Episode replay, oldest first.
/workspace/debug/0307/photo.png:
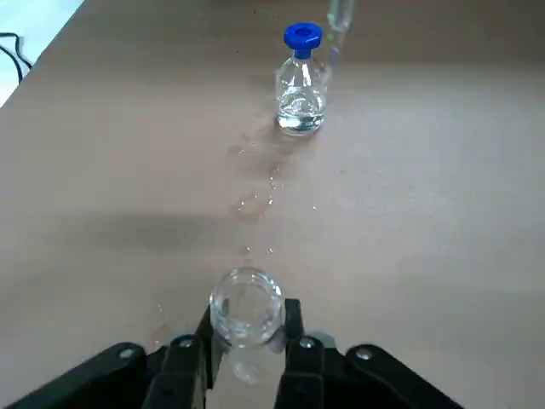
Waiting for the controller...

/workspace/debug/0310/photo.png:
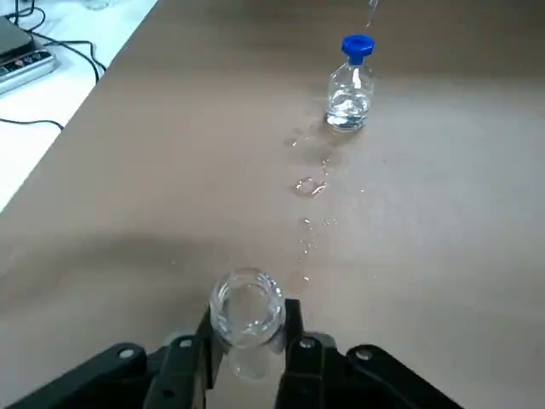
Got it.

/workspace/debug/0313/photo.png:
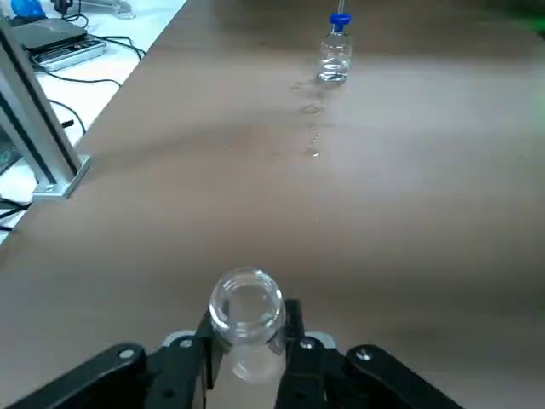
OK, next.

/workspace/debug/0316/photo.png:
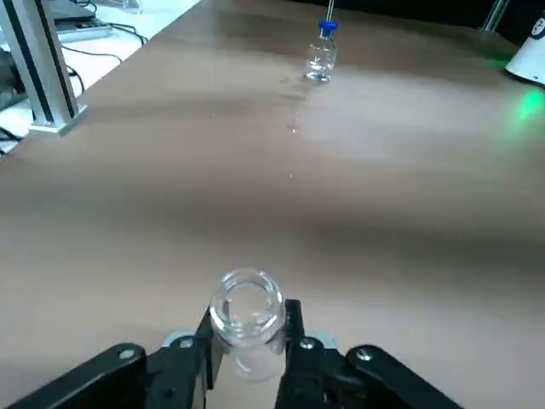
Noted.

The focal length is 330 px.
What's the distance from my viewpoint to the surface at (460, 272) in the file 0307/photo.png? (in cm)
I'd estimate 28.5 cm.
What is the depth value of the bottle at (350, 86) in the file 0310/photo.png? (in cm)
I'd say 40.5 cm.
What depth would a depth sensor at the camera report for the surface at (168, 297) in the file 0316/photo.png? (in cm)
Depth: 27.2 cm.
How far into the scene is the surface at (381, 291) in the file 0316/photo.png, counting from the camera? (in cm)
Maybe 29.9 cm.
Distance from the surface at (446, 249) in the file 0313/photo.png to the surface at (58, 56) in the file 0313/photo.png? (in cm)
Somewhere around 79.3 cm.
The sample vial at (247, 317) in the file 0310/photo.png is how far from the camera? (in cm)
The depth is 14.0 cm.
